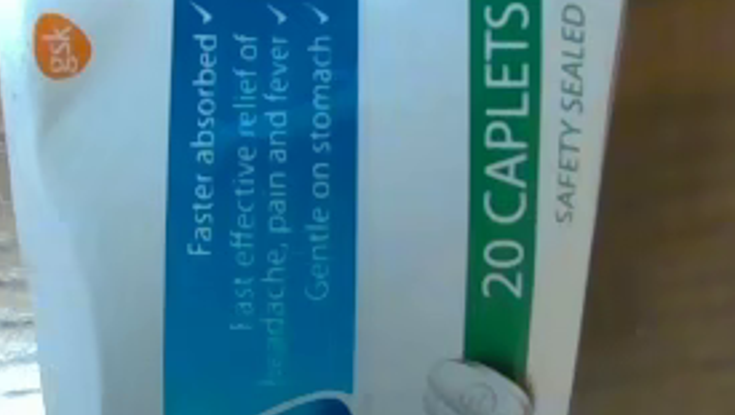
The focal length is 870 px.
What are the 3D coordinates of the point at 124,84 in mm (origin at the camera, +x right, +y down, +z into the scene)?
(-19, -9, 65)

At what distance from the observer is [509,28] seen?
2.64 inches

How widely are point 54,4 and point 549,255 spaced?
0.043 m

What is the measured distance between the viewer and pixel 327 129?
6.7 cm

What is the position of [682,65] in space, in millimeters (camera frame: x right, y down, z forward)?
(37, -17, 105)

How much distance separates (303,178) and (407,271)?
0.011 metres

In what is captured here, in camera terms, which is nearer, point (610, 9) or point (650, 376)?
point (610, 9)

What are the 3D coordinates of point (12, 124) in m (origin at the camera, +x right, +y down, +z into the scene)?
(-0.028, -0.007, 0.066)

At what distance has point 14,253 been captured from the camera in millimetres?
106

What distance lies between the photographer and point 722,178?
108 mm

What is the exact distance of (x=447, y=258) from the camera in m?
0.069

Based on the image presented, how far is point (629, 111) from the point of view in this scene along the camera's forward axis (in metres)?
0.106

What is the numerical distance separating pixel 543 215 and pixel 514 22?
0.015m

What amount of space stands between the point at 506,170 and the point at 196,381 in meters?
0.030

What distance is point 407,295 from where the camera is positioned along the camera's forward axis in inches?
2.73

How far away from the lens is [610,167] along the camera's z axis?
0.107 meters

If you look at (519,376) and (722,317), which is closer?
(519,376)

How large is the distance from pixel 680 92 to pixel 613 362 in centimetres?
3.4

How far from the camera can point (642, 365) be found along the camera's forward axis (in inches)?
4.43

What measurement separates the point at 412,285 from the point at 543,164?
14mm
